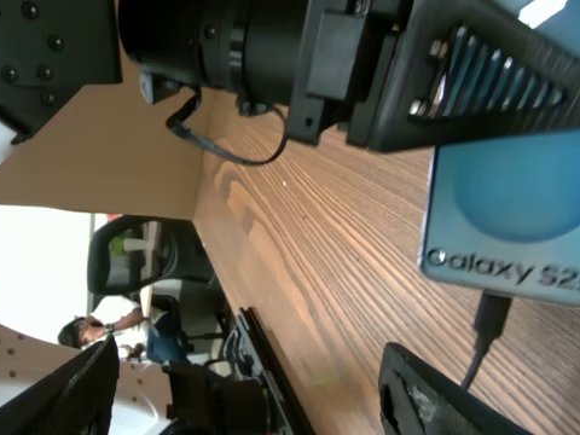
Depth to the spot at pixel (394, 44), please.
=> Relative to the camera, the spot at pixel (394, 44) sits at a depth of 12 cm.
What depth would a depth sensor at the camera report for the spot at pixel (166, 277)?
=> From the viewpoint of this photo, the spot at pixel (166, 277) is 161 cm away.
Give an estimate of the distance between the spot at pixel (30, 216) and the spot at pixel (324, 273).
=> Between the spot at pixel (30, 216) and the spot at pixel (324, 273), the distance is 269 cm.
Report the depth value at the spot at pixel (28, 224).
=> From the viewpoint of this photo, the spot at pixel (28, 224) is 245 cm away.
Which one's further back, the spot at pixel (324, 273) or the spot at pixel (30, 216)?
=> Of the spot at pixel (324, 273) and the spot at pixel (30, 216), the one with the larger depth is the spot at pixel (30, 216).
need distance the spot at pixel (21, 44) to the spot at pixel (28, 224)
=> The vector from the spot at pixel (21, 44) to the spot at pixel (28, 224) has a length of 284 cm.
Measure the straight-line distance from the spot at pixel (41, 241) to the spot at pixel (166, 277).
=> From the spot at pixel (41, 241) to the spot at pixel (166, 277) it is 149 cm.
